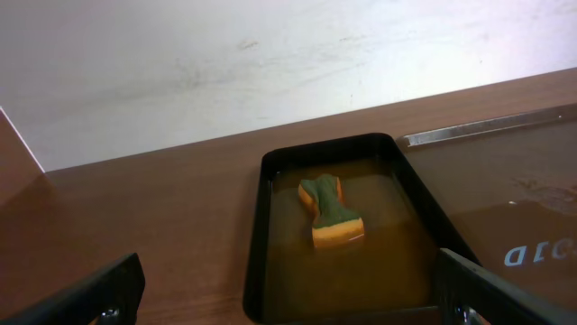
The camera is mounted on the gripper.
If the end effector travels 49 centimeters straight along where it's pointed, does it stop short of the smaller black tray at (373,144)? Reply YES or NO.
NO
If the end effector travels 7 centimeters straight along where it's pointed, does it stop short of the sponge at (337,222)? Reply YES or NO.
YES
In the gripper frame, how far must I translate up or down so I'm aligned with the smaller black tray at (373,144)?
down 9.4 centimeters
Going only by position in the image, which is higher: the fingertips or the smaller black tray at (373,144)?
the smaller black tray at (373,144)
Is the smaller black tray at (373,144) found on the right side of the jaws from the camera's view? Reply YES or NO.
YES
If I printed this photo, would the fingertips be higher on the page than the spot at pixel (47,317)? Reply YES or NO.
YES
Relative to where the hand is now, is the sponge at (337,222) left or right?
right
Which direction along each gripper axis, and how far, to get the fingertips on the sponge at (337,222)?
right 5.1 centimeters / down 12.1 centimeters / forward 18.1 centimeters
